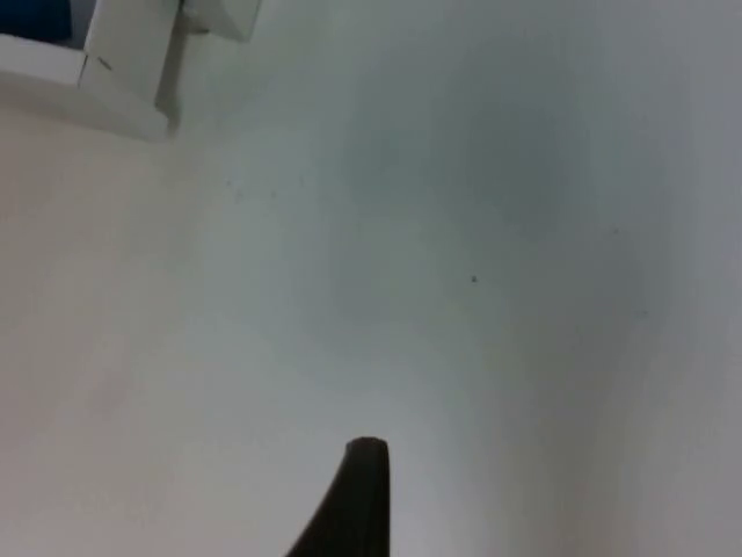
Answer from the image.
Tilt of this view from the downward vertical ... 7°
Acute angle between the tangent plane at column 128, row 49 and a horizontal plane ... 88°
